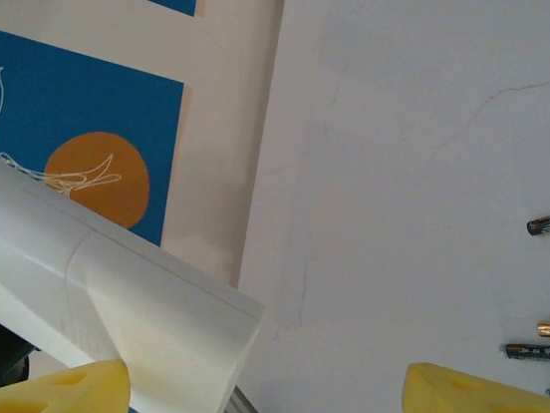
you're the gripper. is the battery near (515,351) less than 20 inches from your fingertips? Write 1 for yes and 0 for no. 1
